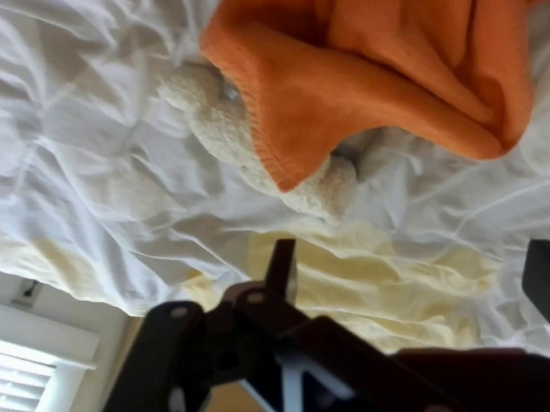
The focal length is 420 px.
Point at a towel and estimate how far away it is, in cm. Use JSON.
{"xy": [301, 98], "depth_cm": 28.7}
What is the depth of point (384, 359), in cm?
8.5
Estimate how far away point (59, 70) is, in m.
0.333
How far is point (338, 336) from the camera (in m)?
0.092
